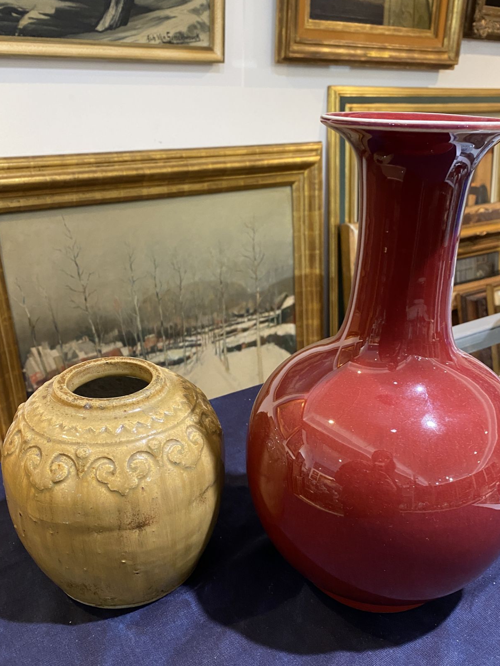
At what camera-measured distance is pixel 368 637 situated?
1.60ft

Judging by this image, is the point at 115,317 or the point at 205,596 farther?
the point at 115,317

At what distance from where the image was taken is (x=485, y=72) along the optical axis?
1369 millimetres

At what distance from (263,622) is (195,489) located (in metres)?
0.15

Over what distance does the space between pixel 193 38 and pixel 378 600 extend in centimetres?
88

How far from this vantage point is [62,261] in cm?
92

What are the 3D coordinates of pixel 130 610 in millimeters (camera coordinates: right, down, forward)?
(-113, 261, 522)

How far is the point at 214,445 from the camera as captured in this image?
0.51m

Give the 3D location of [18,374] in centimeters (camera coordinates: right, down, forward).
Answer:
(-38, 7, 93)

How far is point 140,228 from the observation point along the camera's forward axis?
98 cm

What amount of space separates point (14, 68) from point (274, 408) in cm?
68

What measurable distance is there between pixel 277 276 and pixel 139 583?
0.75 m

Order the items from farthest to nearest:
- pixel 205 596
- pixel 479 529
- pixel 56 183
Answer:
pixel 56 183, pixel 205 596, pixel 479 529

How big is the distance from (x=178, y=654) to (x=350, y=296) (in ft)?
1.12

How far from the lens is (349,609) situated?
518 millimetres

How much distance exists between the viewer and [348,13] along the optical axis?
108 cm

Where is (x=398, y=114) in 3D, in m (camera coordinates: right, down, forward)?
(0.12, -0.18, 0.47)

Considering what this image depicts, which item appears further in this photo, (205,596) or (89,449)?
(205,596)

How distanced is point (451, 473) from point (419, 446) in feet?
0.10

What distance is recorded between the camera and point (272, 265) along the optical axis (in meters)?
1.13

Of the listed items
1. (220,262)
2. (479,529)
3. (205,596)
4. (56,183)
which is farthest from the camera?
(220,262)

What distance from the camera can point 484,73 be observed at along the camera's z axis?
1.37 metres

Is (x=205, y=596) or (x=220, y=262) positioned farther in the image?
(x=220, y=262)
